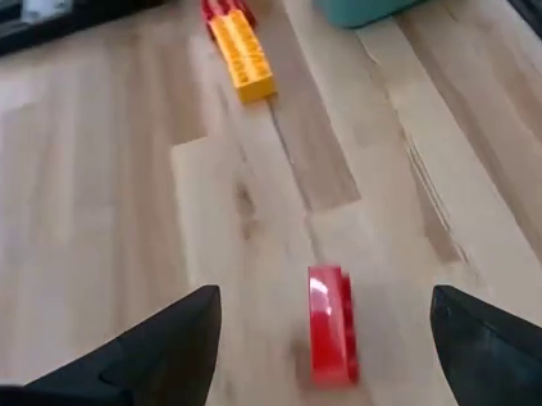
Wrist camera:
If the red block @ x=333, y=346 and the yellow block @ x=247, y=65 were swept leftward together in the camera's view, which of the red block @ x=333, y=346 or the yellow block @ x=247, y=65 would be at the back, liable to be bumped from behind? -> the red block
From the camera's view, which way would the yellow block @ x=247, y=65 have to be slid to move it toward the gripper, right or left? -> right
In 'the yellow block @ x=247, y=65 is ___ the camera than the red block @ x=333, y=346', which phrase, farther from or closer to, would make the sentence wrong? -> closer to
